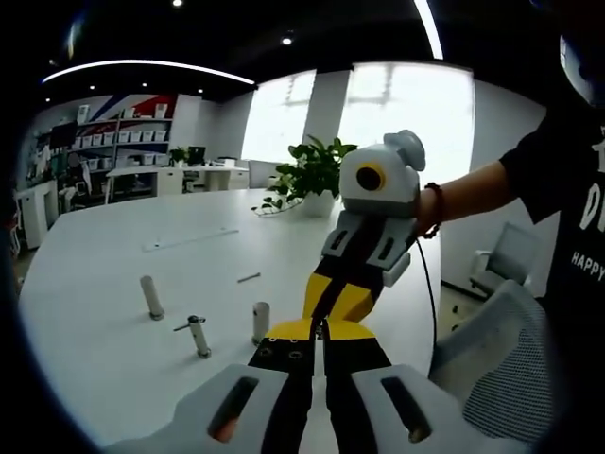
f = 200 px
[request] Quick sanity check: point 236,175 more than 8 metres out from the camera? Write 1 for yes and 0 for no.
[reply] 0
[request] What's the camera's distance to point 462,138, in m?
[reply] 1.69 metres, roughly.
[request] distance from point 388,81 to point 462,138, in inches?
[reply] Straight line: 49 inches.
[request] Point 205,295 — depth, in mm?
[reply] Point 205,295 sits about 287 millimetres away.
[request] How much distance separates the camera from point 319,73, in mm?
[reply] Point 319,73 sits about 2580 millimetres away.
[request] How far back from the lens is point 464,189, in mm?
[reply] Estimated at 202 millimetres.
